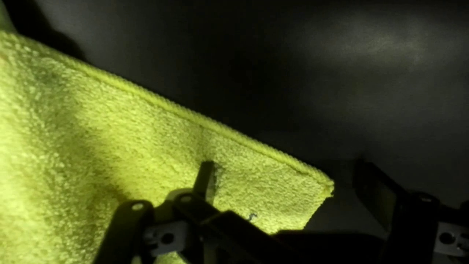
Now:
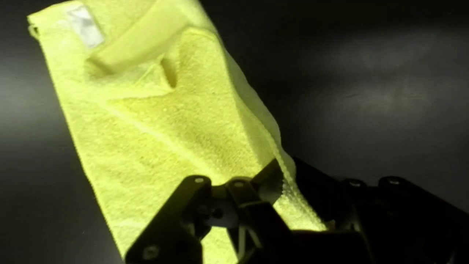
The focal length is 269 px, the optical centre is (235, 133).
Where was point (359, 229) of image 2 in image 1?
on the gripper
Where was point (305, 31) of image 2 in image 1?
[212, 24]
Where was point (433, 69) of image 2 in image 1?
[424, 114]
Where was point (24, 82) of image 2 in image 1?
out of view
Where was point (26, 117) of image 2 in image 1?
out of view
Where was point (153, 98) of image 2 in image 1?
out of view
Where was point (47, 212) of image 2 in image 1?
out of view
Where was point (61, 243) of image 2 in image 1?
out of view
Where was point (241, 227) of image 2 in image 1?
on the gripper
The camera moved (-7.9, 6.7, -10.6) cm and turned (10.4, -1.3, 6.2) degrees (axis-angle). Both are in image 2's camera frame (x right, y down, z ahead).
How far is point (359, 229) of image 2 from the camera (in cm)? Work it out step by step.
In image 1: it moves with the camera, so can't triangulate
Depth by eye: about 8.9 cm
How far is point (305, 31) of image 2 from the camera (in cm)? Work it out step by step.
In image 1: (212, 24)
Lens distortion: small
Corrected for the turn = (212, 24) rotated by (-10.4, 1.3, -6.2) degrees = (211, 80)
Shift in x = 211 - 305 = -94 px
Pixels from centre = 211 - 235 = -24 px
Depth = (focal length * move right - pixels from centre * move ahead) / shift = (269 * (-7.9) - (-24) * (-10.6)) / (-94) = (-2125.1 - 254.4) / (-94) = -2379.5 / (-94) = 25.3 cm
